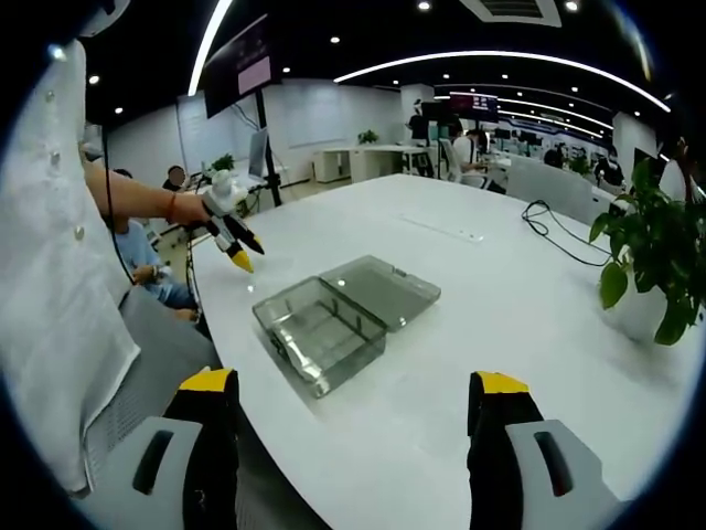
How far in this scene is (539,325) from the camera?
276 mm

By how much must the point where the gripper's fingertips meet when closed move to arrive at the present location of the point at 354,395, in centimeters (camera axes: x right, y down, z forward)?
(-0.3, 8.1, 11.2)

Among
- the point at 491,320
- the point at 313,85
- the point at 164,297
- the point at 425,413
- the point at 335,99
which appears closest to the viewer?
the point at 425,413

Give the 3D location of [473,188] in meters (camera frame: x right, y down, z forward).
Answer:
(0.593, -0.403, 0.990)

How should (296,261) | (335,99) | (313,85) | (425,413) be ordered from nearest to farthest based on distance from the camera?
(425,413) → (296,261) → (313,85) → (335,99)

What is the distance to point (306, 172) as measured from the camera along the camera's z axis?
16.747ft

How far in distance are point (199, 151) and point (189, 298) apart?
4.39 meters

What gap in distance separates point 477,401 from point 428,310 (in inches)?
10.62

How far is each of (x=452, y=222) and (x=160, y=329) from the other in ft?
2.35

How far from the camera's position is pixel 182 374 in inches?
8.07

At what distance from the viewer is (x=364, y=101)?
505.8cm

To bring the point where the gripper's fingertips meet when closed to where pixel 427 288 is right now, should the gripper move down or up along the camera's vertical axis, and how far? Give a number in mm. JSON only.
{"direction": "up", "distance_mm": 33}

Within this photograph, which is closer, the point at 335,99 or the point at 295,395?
the point at 295,395

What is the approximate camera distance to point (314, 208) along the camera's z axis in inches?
33.03

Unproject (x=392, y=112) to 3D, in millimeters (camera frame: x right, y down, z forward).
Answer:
(1124, -4588, 5586)

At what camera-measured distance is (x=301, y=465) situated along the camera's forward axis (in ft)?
0.55

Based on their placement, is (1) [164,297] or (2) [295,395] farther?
(1) [164,297]

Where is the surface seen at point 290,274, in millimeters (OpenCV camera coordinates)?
(-128, 9, 466)

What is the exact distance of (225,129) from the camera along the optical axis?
3.72 m

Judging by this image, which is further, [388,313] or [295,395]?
[388,313]

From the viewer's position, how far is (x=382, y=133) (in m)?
5.68

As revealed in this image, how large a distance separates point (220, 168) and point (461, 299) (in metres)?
3.50

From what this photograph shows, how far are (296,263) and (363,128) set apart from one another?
20.093 ft

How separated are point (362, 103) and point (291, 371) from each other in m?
6.63

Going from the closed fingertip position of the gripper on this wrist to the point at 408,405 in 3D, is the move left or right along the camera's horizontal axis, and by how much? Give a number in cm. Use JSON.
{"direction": "right", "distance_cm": 5.6}

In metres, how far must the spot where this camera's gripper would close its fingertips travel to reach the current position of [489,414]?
0.08

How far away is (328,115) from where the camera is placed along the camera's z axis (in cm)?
476.2
